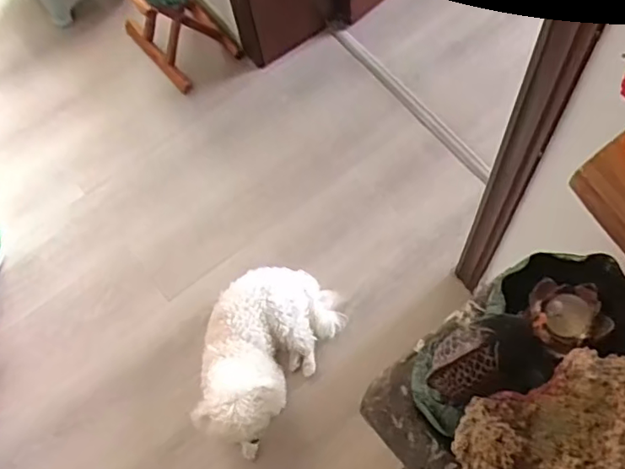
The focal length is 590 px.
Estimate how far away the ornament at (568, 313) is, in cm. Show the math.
Opposite edges: (544, 278), (584, 346)
True span ~ 9.1 cm
Apparent span = sqrt((584 - 544)**2 + (346 - 278)**2) = 79 px
Depth = focal length * true span / apparent span = 590 * 9.1 / 79 = 68.0 cm
